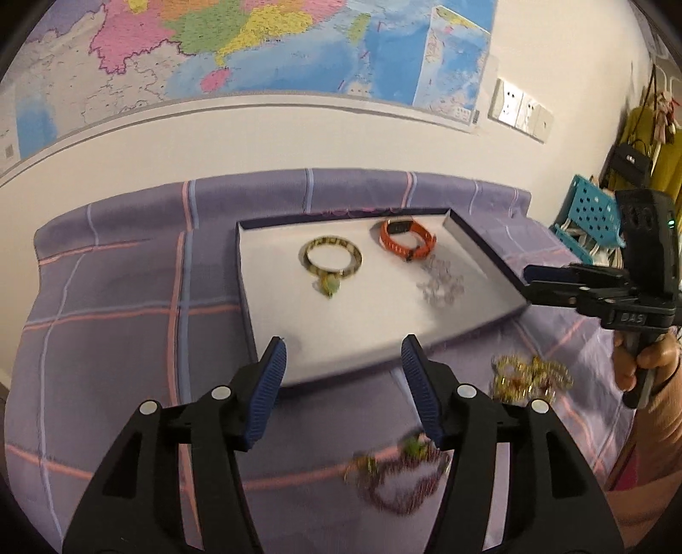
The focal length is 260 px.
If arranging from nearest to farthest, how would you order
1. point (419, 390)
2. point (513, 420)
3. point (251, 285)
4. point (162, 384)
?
point (513, 420), point (419, 390), point (162, 384), point (251, 285)

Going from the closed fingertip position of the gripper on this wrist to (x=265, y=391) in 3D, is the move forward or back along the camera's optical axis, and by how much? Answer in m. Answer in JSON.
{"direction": "back", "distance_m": 0.045}

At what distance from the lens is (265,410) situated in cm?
8.0

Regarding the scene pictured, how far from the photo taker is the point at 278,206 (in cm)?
34.6

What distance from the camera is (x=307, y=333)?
0.211 meters

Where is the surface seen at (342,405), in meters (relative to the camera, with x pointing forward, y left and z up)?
(0.172, 0.000, -0.094)

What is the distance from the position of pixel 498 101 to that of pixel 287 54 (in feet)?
1.260

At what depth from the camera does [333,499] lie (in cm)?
12.0

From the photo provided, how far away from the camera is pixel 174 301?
20.5 centimetres

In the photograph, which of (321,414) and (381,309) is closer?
(321,414)

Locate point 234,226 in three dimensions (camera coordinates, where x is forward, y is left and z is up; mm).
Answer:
(292, 129, 59)

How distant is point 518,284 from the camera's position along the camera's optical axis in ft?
0.873

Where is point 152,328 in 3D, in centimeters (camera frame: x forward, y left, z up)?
(17.9, 16.3, -4.5)

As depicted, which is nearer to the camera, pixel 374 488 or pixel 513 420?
pixel 513 420

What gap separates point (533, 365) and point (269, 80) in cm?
44.2

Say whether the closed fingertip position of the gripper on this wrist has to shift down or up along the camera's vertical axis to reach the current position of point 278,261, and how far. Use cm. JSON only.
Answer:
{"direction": "up", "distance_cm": 4.9}

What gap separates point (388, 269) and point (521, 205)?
0.518m

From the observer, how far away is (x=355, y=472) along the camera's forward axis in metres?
0.136

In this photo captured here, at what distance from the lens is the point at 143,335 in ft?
0.561

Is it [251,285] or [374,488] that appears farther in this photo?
[251,285]

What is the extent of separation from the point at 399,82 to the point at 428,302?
0.304 meters

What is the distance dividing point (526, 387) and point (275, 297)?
0.253 m

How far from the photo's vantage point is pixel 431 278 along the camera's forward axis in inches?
11.14

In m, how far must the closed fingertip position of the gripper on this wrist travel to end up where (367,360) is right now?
0.081

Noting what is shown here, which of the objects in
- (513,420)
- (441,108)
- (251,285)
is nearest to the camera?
(513,420)

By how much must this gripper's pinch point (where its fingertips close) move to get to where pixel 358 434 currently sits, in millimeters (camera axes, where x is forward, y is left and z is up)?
(27, -11, -76)

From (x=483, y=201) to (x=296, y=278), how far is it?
17.62 inches
